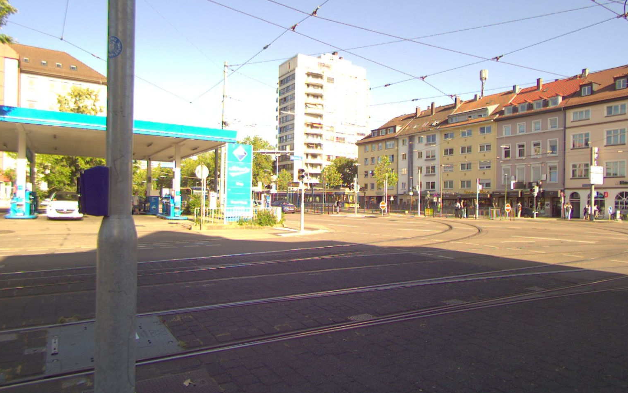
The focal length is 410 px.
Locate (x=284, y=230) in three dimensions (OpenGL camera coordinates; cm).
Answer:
(-130, -144, -1759)

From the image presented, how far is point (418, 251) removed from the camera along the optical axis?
35.4 ft

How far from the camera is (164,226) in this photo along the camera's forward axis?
17.7 m

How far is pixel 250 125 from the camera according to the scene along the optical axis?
32841 mm

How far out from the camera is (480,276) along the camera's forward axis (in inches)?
295

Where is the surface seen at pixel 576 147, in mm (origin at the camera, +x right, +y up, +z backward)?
(34501, 6140, -55202)

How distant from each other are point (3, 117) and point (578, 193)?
61.3m

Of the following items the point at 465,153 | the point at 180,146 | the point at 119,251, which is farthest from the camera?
the point at 465,153

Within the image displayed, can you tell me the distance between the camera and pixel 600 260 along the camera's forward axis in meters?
9.92

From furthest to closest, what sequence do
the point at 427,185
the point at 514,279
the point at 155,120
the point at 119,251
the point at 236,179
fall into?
the point at 427,185 → the point at 155,120 → the point at 236,179 → the point at 119,251 → the point at 514,279

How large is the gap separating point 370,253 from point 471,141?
64026mm

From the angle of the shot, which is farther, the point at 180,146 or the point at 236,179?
the point at 180,146

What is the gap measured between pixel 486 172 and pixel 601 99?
58.3 ft

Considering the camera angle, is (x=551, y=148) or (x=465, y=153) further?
(x=465, y=153)

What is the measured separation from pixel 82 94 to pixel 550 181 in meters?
63.1

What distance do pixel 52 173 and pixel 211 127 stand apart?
3525cm

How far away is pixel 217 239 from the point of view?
45.3 feet

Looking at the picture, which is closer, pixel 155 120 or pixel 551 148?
pixel 155 120

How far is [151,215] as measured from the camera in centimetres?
2494

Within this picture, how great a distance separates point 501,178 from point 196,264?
64233 millimetres

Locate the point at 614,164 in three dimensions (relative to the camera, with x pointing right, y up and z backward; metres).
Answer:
(36.83, 3.77, -51.76)

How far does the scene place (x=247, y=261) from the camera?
8334 millimetres

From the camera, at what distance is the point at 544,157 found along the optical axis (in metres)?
58.5
